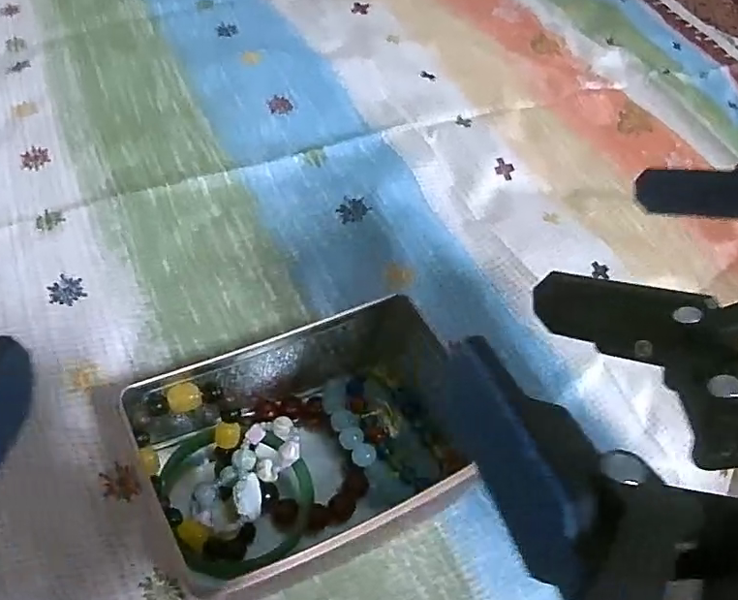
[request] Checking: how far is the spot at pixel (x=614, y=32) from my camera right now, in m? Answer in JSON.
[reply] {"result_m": 0.676}
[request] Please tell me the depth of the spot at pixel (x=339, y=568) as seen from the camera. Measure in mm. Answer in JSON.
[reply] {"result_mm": 266}
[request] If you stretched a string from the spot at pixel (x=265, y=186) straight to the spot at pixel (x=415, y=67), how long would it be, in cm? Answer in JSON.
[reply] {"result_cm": 21.1}
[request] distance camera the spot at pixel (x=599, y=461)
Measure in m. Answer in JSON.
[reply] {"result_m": 0.087}
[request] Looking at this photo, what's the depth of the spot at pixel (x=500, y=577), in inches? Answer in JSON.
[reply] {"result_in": 10.9}
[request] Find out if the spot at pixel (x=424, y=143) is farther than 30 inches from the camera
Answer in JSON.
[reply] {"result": false}
